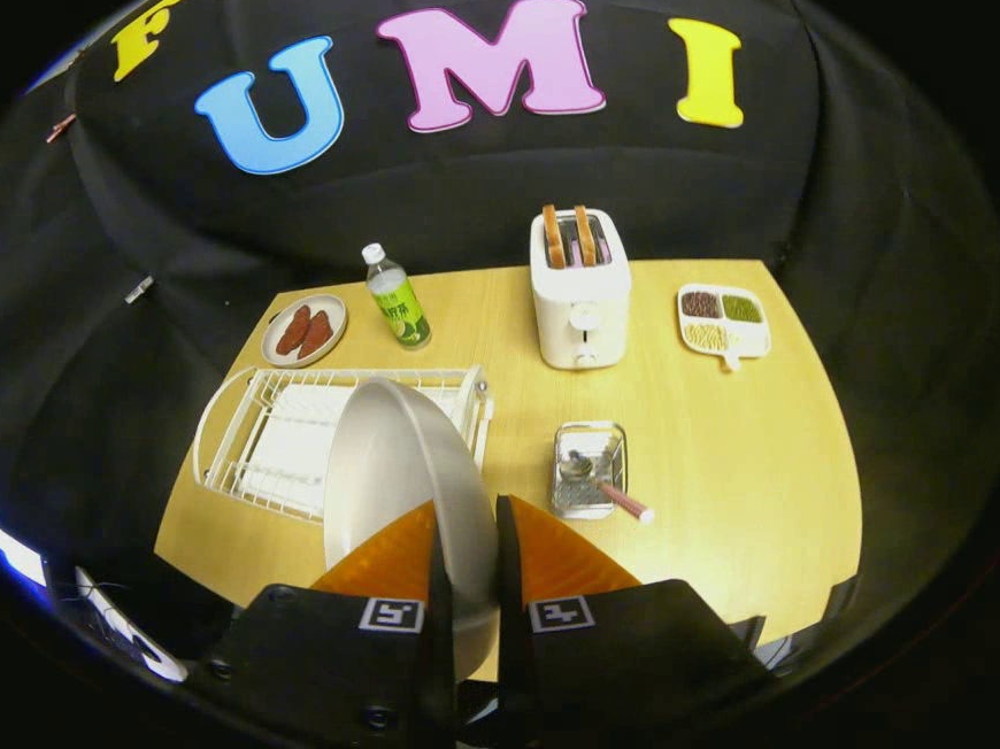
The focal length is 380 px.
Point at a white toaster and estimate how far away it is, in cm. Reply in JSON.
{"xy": [579, 291], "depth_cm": 40.5}
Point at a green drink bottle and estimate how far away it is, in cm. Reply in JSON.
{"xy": [397, 298], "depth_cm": 51.8}
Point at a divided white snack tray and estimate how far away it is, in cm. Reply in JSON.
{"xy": [723, 322], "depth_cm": 48.4}
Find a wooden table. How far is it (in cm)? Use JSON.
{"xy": [747, 462], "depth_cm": 35.1}
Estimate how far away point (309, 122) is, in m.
0.51
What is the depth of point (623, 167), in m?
0.58
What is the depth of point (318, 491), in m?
0.45
